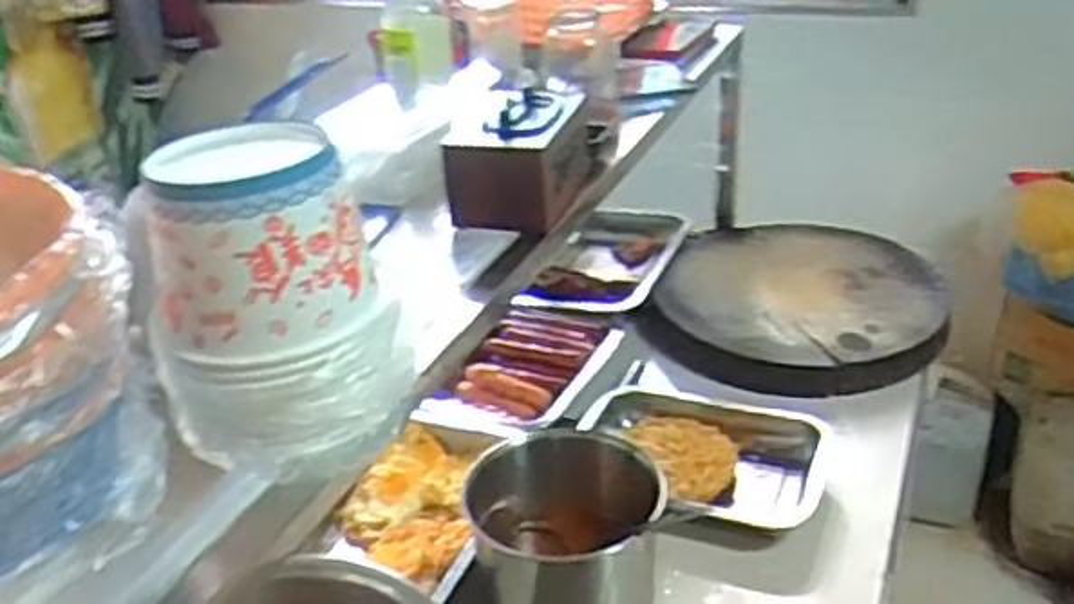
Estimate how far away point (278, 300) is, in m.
0.532
